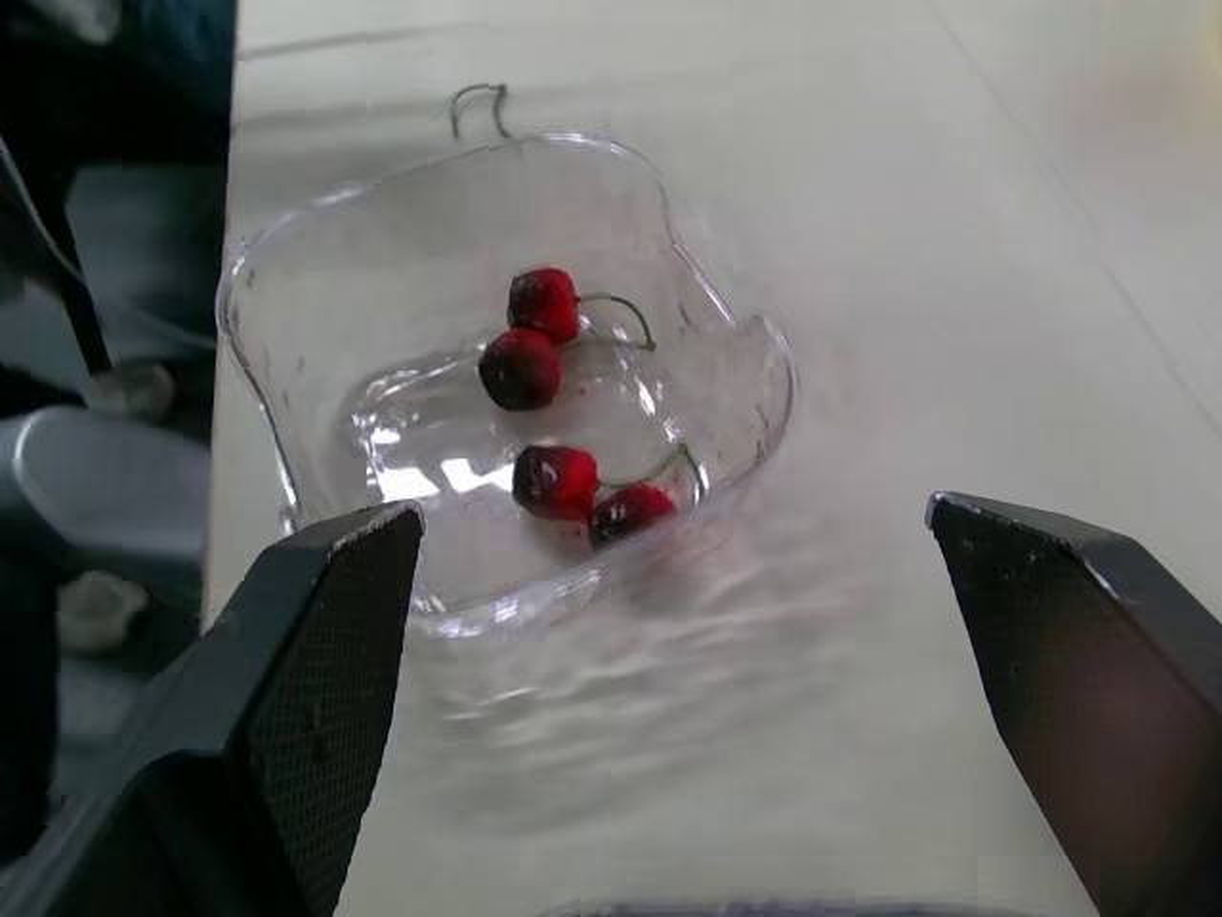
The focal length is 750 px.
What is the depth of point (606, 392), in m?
0.300
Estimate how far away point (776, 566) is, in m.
0.263
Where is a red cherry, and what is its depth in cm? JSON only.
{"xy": [520, 363], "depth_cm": 27.9}
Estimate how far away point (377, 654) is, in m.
0.083
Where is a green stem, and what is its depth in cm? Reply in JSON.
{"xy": [596, 297], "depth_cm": 31.8}
